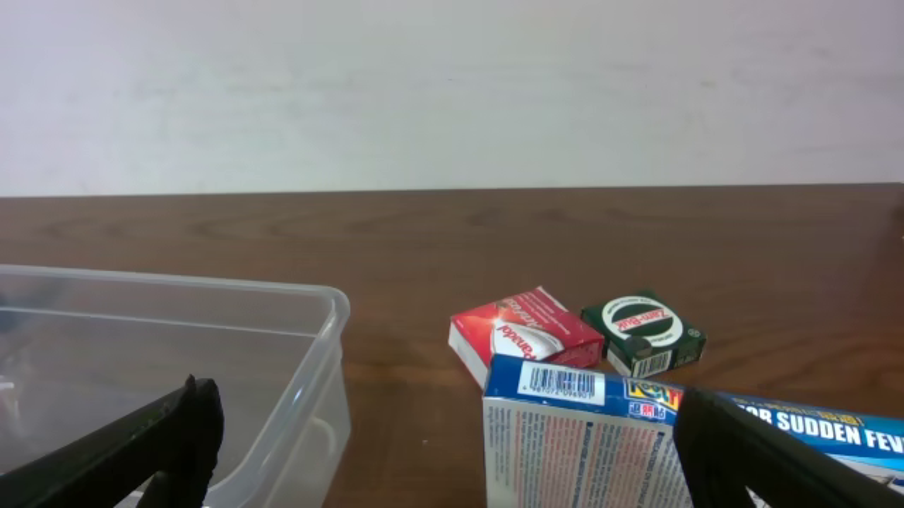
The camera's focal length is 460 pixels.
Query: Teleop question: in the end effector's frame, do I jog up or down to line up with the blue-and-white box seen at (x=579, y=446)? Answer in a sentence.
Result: In the gripper frame, pointing straight at the blue-and-white box seen at (x=579, y=446) requires the gripper to move down.
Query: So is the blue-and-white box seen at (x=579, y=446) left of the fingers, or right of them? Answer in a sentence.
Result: The blue-and-white box seen at (x=579, y=446) lies to the gripper's right.
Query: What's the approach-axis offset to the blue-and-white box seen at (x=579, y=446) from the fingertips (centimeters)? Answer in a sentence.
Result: In the pointing direction, the distance still to close between the jaws and the blue-and-white box seen at (x=579, y=446) is 6.3 cm.
